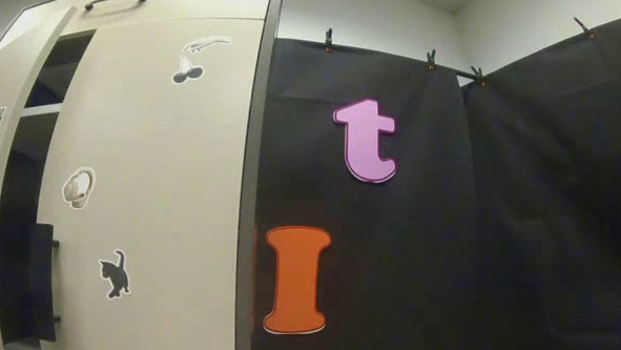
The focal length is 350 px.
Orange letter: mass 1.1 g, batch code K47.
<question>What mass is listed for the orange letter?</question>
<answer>The orange letter's listed mass is 1.1 g.</answer>
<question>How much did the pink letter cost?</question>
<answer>Can't tell from the photo.</answer>
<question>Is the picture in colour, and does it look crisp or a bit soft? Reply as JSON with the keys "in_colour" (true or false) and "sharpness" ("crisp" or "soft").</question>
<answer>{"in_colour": true, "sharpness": "soft"}</answer>
<question>When you look at this photo, can you tell me which of the two, the spot at pixel (397, 42) or the spot at pixel (232, 214), is positioned farther away from the camera that took it?</question>
<answer>The spot at pixel (397, 42)</answer>
<question>Can you tell how far the point at (181, 1) is from the camera? [inches] Roughly is fine. Write numbers in words.</question>
<answer>Eighteen inches</answer>
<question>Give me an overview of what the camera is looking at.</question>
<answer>On the left is a pale, cream-coloured panel with black-and-white cutout pictures on it, including a cat. On the right, black sheets hang from small dark clips, with a pink letter t and an orange letter I on one of them. Pale walls show above the sheets.</answer>
